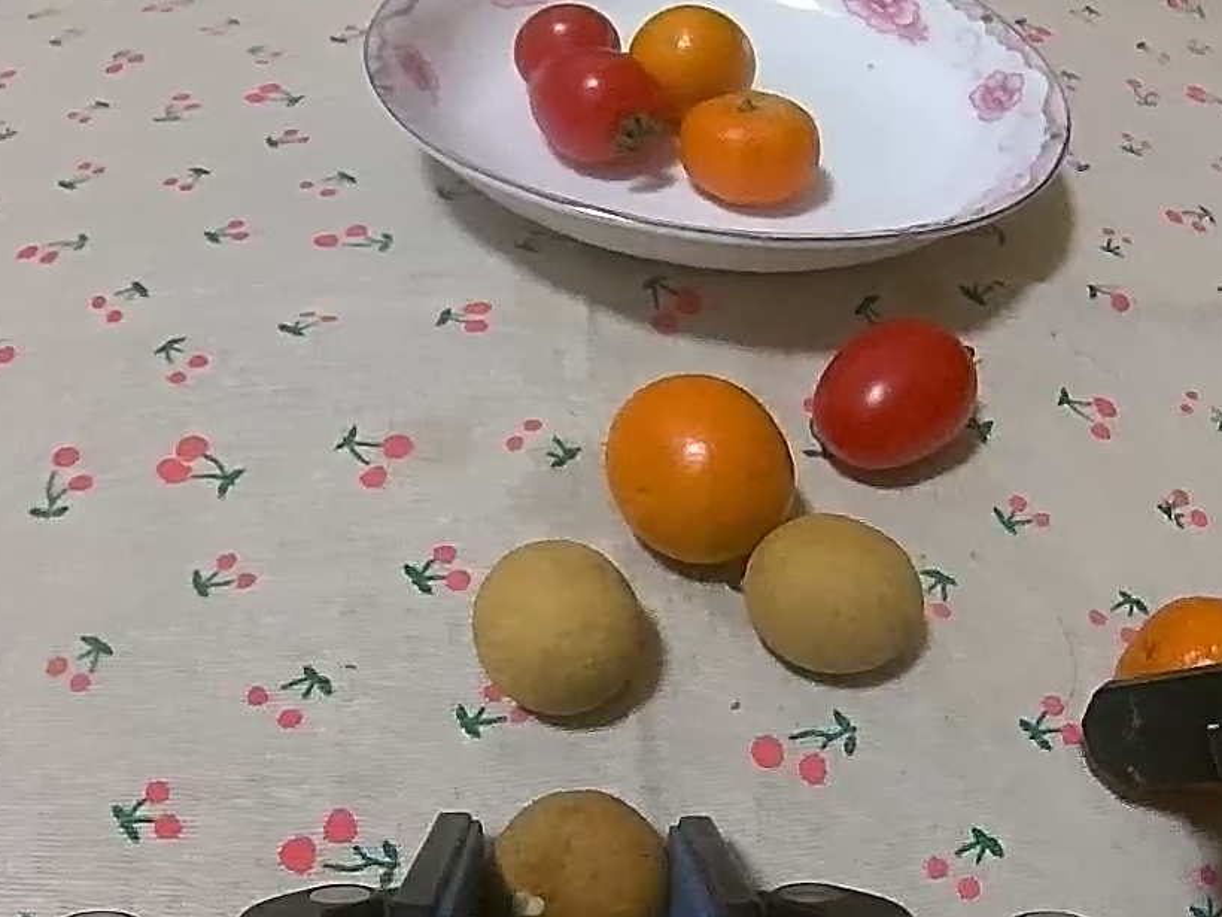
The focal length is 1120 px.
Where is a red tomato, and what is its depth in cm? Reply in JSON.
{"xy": [896, 392], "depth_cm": 21.1}
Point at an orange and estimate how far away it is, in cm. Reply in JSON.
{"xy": [698, 461], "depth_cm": 19.2}
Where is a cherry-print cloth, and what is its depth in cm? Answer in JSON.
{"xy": [60, 507], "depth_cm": 21.3}
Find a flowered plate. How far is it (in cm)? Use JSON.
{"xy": [938, 111], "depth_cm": 29.2}
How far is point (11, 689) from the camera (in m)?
0.19
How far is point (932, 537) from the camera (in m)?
0.22
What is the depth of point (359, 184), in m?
0.28
